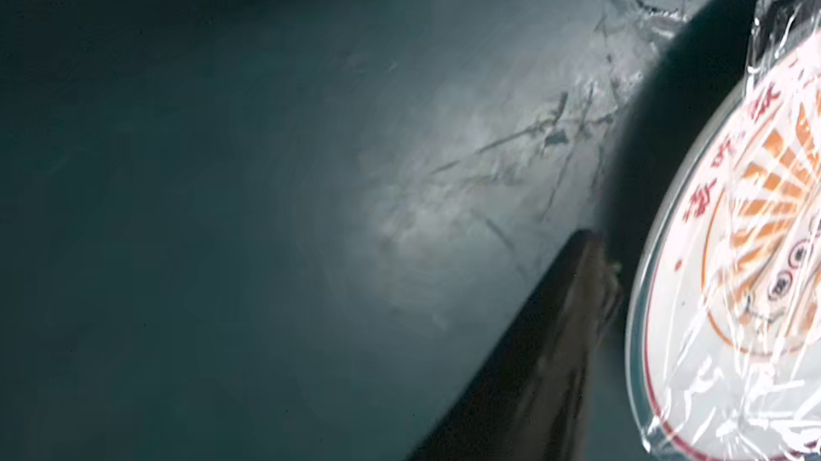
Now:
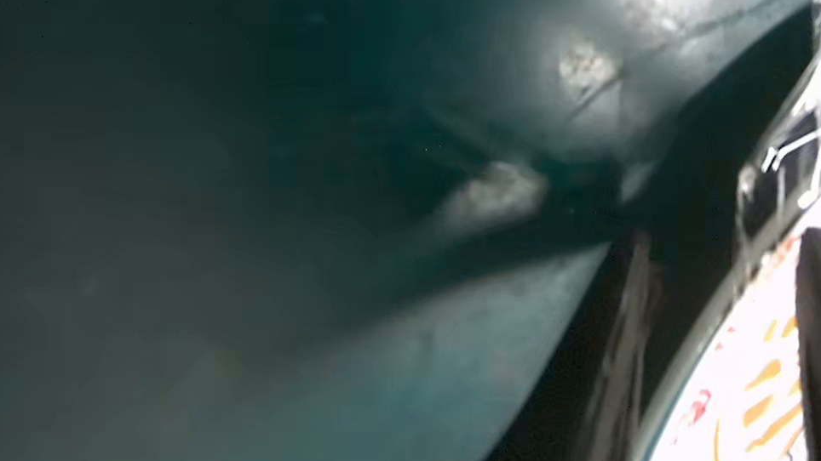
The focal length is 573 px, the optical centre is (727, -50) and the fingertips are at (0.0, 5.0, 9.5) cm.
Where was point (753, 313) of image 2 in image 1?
[741, 145]
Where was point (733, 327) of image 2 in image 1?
[727, 146]
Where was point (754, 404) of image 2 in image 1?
[739, 230]
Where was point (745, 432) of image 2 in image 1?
[731, 252]
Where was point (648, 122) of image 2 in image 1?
out of view
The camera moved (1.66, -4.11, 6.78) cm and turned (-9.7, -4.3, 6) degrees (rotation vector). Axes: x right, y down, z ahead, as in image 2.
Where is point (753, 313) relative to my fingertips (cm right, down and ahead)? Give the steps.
Match in image 1: (741, 145)
Lens distortion: small
Without the rotation = (741, 145) rotated by (9.7, 4.3, -6) degrees = (797, 38)
Disparity in y = 38 - 313 = -275 px
Pixels from centre = 38 - (-50) = 88 px
Depth = (focal length × move down - pixels from centre × move ahead) / disparity = (573 × (-4.11) - 88 × 6.78) / (-275) = (-2355.03 - 596.64) / (-275) = -2951.67 / (-275) = 10.7 cm
Right of the camera ≈ 0.5 cm
Down from the camera ≈ 6.3 cm
Offset = (right, down, depth) - fingertips = (0.5, 6.3, 10.7) - (0.0, 5.0, 9.5) = (0.5, 1.3, 1.2) cm
Would closing now pinch that exact spot? no
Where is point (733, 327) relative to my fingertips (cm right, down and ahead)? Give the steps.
Match in image 1: (727, 146)
Lens distortion: small
Without the rotation = (727, 146) rotated by (9.7, 4.3, -6) degrees = (784, 40)
Disparity in y = 40 - 327 = -287 px
Pixels from centre = 40 - (-50) = 90 px
Depth = (focal length × move down - pixels from centre × move ahead) / disparity = (573 × (-4.11) - 90 × 6.78) / (-287) = (-2355.03 - 610.2) / (-287) = -2965.23 / (-287) = 10.3 cm
Right of the camera ≈ 0.1 cm
Down from the camera ≈ 6.4 cm
Offset = (right, down, depth) - fingertips = (0.1, 6.4, 10.3) - (0.0, 5.0, 9.5) = (0.1, 1.4, 0.8) cm
Would closing now pinch that exact spot? maybe
